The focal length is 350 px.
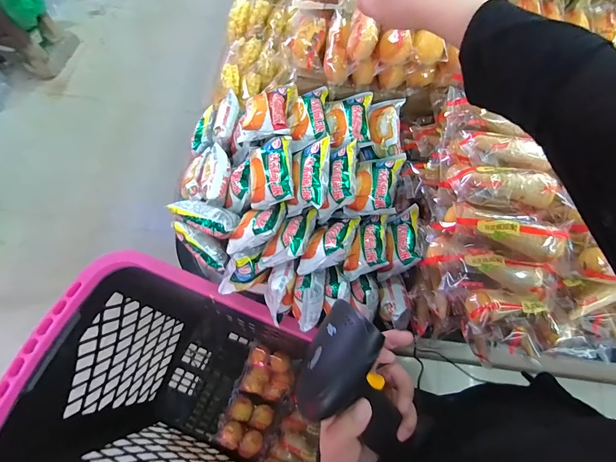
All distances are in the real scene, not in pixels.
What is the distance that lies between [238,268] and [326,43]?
1.140 ft

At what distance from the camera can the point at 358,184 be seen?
480 millimetres

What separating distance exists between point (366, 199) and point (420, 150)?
0.114 m

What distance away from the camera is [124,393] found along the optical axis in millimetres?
818

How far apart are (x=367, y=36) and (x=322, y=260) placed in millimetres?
286

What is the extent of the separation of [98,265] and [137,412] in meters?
0.465

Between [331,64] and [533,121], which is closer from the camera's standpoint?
[533,121]

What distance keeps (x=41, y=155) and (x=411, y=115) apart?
1672 mm

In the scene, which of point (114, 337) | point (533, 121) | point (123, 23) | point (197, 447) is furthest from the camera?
point (123, 23)

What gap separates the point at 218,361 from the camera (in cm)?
99.4

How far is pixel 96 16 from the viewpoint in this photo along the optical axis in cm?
202.4

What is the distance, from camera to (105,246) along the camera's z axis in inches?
68.14

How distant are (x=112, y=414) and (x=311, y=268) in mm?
631

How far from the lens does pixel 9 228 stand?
1.565 m

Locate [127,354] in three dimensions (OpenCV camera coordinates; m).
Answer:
(-0.379, 0.263, 0.781)

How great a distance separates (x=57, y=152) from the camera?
162.3 cm

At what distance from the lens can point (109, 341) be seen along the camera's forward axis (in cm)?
71.0

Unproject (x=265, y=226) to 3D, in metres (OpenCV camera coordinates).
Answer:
(-0.053, -0.006, 0.456)

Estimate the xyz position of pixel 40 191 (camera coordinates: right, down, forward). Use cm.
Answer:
(-113.0, -17.2, 160.5)

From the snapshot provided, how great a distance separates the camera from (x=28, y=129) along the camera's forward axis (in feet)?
5.357

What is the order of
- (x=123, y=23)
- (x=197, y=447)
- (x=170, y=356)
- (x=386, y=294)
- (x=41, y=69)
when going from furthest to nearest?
(x=123, y=23) > (x=41, y=69) > (x=170, y=356) > (x=197, y=447) > (x=386, y=294)

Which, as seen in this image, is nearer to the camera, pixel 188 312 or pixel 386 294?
pixel 386 294

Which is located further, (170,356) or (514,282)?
(170,356)
